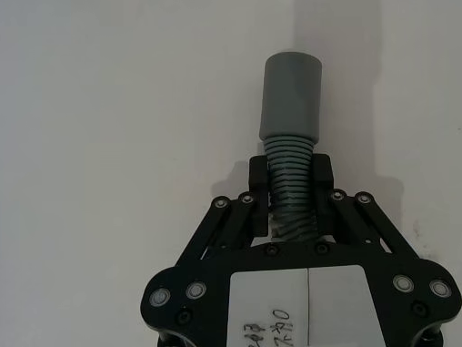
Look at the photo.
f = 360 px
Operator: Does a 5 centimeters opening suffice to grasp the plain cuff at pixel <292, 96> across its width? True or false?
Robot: True
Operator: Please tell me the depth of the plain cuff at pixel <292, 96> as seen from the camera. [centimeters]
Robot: 17.5
